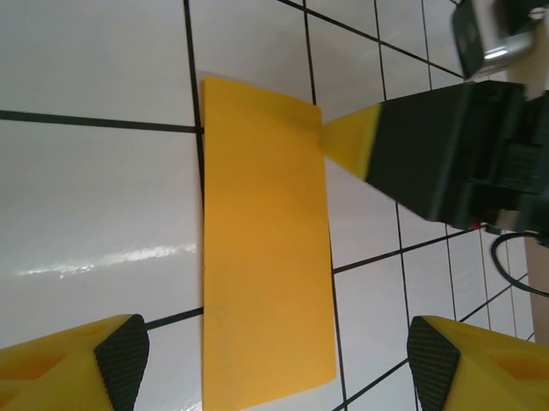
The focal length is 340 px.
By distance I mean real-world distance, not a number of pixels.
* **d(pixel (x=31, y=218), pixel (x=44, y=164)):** 0.9 inches
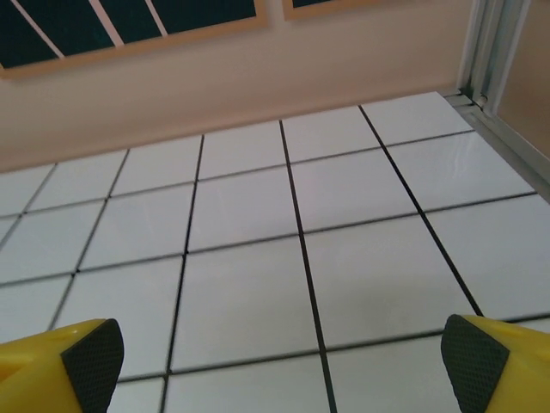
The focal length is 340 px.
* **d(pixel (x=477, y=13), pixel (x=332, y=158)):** 10.2 inches
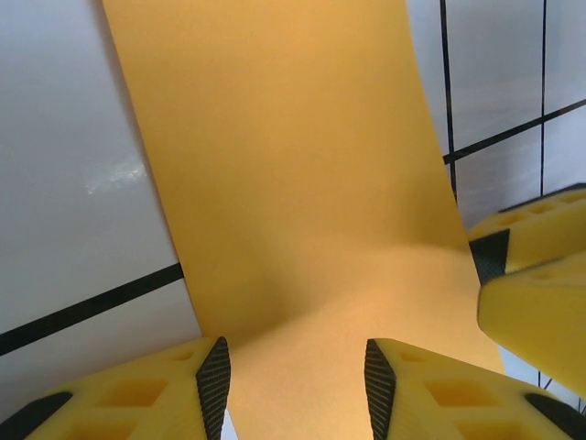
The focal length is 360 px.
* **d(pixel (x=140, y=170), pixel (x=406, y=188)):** 3.7 inches
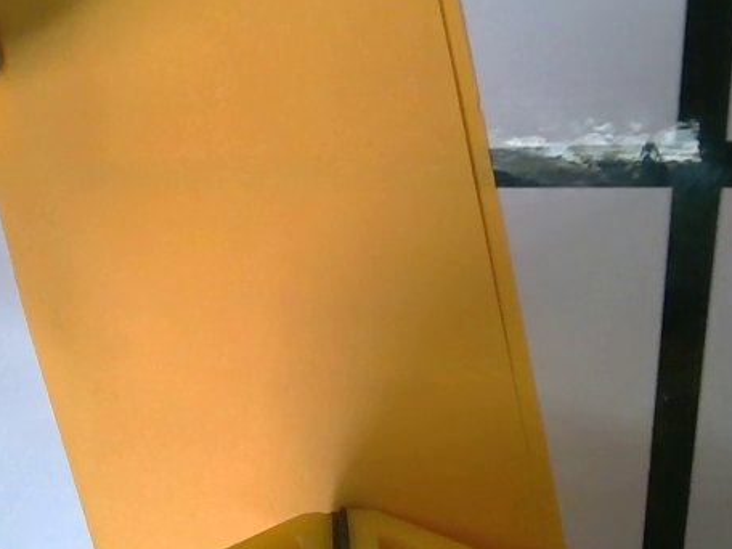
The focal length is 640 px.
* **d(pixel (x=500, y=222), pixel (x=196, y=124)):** 1.8 inches
